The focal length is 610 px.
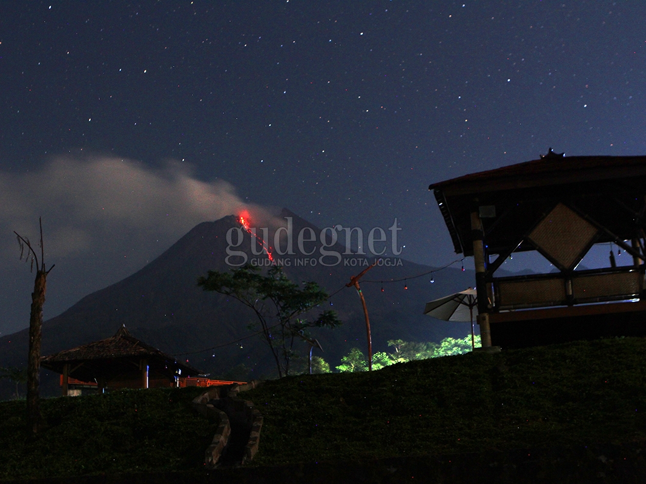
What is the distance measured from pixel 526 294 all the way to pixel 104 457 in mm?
10165

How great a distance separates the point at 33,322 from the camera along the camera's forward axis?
1303 centimetres

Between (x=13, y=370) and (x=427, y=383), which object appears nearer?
(x=427, y=383)

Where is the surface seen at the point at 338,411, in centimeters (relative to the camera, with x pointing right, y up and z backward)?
(28, -311, -1111)

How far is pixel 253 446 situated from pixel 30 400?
18.2 feet

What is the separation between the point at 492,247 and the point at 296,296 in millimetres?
25447

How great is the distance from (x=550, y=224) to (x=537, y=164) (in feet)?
5.64

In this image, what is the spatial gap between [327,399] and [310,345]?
2959cm

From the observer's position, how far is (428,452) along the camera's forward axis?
333 inches

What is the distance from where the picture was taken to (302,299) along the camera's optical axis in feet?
143

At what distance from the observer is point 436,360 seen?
13.7m

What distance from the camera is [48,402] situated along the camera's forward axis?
47.6ft

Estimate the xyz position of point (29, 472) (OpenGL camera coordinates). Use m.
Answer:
(-4.66, -3.67, -9.56)

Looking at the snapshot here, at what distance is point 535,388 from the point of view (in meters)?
10.7

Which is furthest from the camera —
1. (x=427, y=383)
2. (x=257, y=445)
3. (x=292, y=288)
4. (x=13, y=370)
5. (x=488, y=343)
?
(x=13, y=370)

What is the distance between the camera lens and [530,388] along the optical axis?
35.3 ft

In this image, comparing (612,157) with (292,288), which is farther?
(292,288)

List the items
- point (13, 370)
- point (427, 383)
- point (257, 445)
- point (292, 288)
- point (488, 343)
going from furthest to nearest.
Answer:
point (13, 370) > point (292, 288) > point (488, 343) > point (427, 383) > point (257, 445)

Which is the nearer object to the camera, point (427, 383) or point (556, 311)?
point (427, 383)

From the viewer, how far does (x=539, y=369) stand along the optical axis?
1175cm

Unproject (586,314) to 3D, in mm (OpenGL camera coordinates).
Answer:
(6254, -1730, -14466)

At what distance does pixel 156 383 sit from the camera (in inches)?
1373

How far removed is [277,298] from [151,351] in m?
16.4
